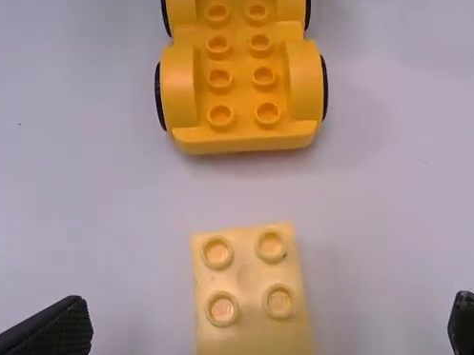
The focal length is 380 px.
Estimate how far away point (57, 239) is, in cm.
13.3
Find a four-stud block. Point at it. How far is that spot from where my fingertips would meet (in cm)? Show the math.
Where the fingertips would meet: at (269, 315), depth ≈ 9.5 cm
Four-stud block: at (252, 313), depth ≈ 10.5 cm
Ahead = object depth − fingertip depth = 10.5 − 9.5 = 1.0 cm
Right of the fingertips ≈ -0.5 cm
Down from the fingertips ≈ 0.3 cm
Total distance = √(ahead² + right² + down²) = √(1.0² + (-0.5)² + 0.3²) = 1.2 cm
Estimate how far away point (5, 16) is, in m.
0.176
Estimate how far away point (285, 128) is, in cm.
13.1
